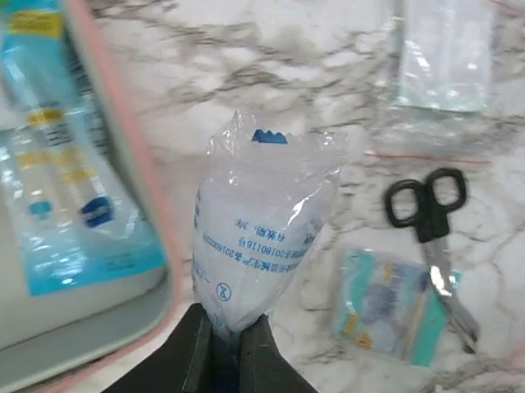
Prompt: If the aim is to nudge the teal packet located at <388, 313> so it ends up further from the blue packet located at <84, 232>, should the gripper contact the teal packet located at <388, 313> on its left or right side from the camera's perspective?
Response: left

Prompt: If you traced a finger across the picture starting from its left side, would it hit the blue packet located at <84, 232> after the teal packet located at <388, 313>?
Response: no

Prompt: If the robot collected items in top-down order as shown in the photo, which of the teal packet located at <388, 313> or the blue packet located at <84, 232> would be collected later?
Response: the teal packet

